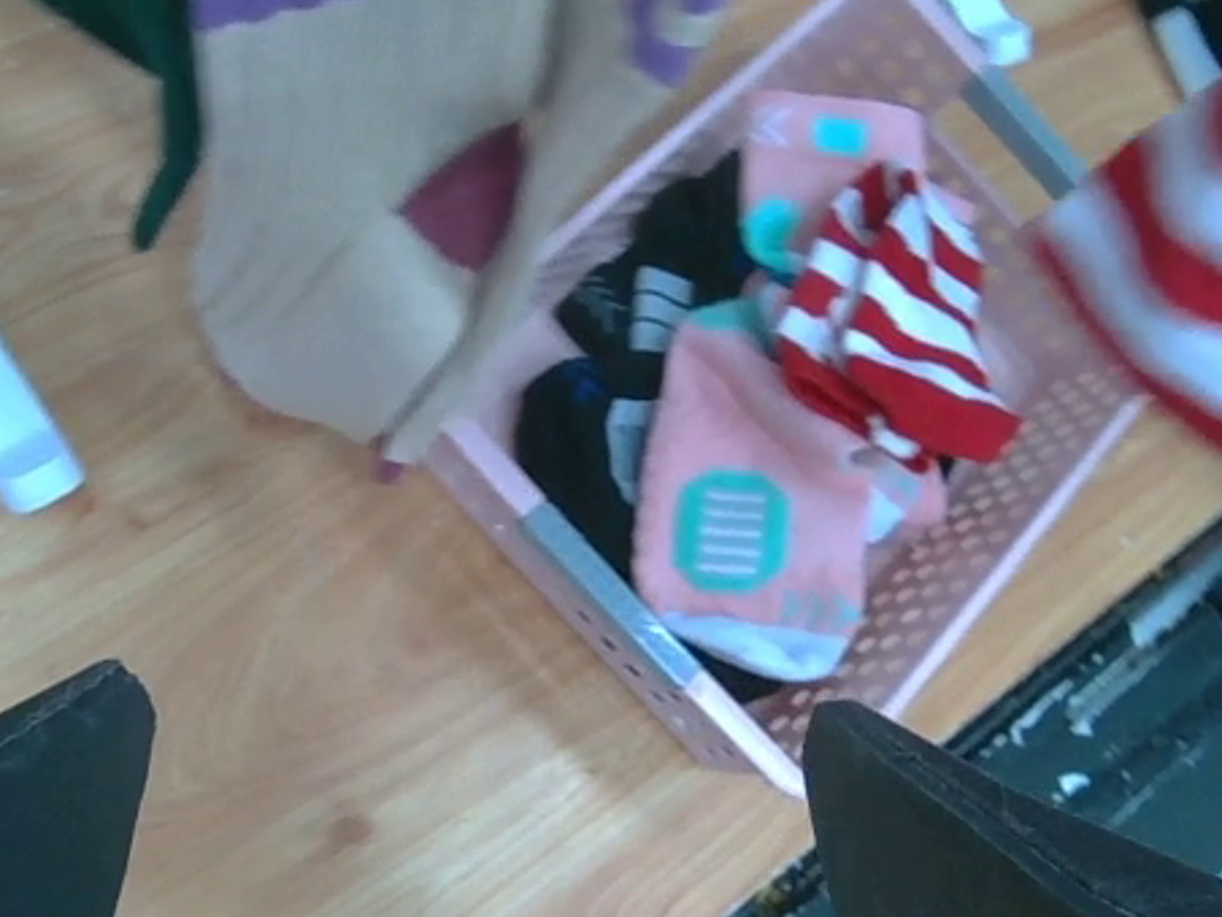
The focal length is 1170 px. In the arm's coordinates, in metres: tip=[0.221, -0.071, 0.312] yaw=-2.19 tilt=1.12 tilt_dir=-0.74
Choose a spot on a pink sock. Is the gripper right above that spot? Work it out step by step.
Pink sock: at (763, 507)
Spot straight below the gripper: (267, 786)
Gap right in the picture ≈ 0.181 m
Gap up in the picture ≈ 0.111 m
Picture right, in the arm's axes = (cos(yaw), sin(yaw)) = (cos(-2.19), sin(-2.19)) = (-0.580, -0.814)
Picture up, in the arm's axes = (-sin(yaw), cos(yaw)) = (0.814, -0.580)
Move = gap right · picture right + gap up · picture up = 0.181 · (-0.580, -0.814) + 0.111 · (0.814, -0.580) = (-0.015, -0.212) m
Goal = tip + move = (0.221, -0.071) + (-0.015, -0.212) = (0.206, -0.283) m
Length of the move = √((-0.015)² + (-0.212)²) = 0.213 m
Lined up (within 0.02 m)? 0.213 ≥ 0.02, so no
